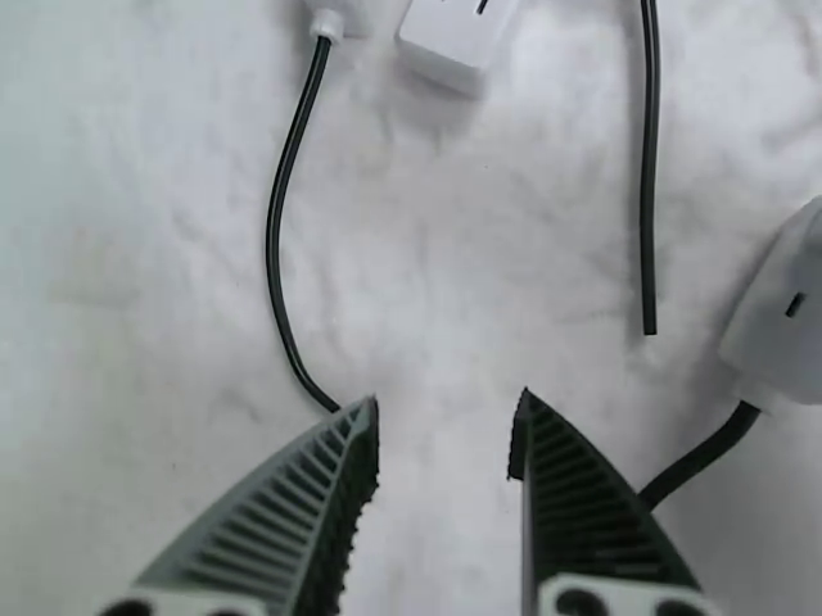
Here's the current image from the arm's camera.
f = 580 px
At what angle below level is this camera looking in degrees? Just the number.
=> 79
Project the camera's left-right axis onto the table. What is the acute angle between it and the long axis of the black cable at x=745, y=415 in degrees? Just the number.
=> 43
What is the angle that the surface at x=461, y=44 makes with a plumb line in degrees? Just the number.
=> 86
